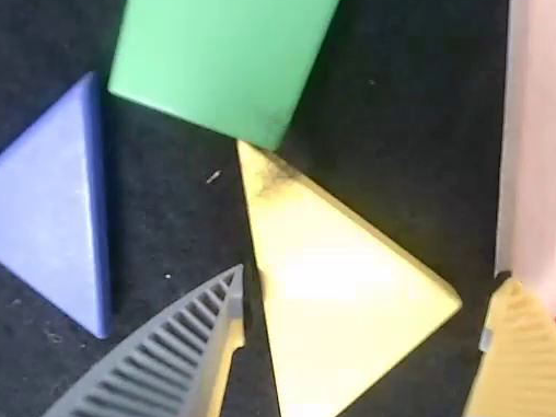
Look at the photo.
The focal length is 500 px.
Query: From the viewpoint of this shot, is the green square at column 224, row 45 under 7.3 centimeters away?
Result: no
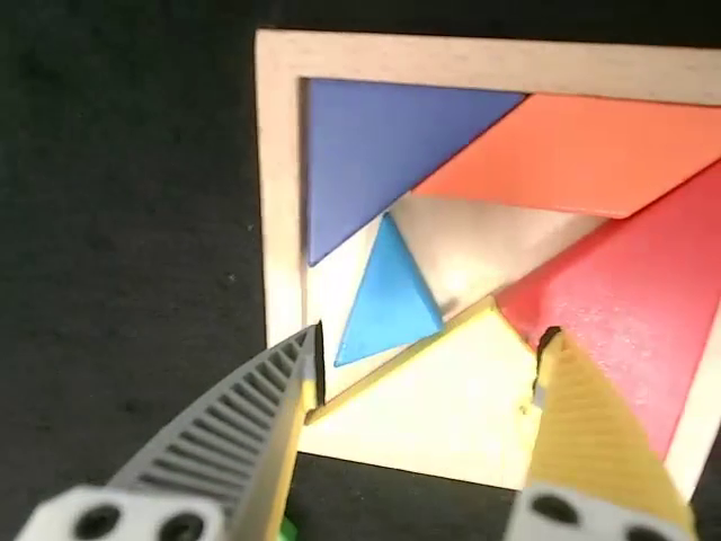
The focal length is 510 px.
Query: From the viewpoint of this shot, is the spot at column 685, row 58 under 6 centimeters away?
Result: no
